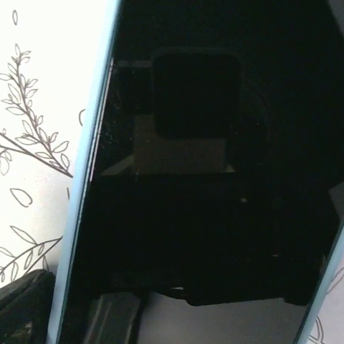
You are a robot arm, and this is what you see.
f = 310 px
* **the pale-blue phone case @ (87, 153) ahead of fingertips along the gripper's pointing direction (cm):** 0.9
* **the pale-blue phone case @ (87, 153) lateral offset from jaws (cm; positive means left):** 3.4
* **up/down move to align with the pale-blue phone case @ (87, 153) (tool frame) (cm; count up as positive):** 4.0
